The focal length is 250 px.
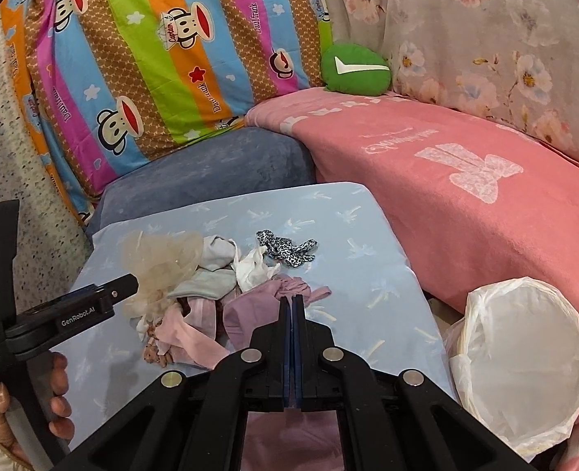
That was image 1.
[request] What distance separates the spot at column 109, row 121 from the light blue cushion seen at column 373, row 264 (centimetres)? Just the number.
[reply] 97.8
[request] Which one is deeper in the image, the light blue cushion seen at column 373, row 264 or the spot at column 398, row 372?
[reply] light blue cushion seen at column 373, row 264
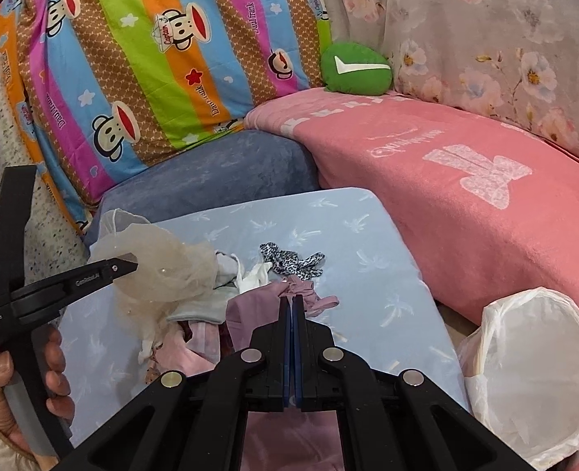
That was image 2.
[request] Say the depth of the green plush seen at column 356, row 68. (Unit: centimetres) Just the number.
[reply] 97.9
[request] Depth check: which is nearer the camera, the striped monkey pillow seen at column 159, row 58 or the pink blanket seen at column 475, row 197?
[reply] pink blanket
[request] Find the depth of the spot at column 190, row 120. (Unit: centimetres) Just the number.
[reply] 86.6
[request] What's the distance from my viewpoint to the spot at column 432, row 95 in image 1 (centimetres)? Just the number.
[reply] 89.0
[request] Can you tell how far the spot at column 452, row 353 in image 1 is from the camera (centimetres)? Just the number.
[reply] 22.1
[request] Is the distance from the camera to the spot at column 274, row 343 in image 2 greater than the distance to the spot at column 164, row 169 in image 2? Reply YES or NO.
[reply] NO
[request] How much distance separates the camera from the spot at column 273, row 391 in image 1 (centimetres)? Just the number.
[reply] 6.5
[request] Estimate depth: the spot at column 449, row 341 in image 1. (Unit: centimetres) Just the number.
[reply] 26.5
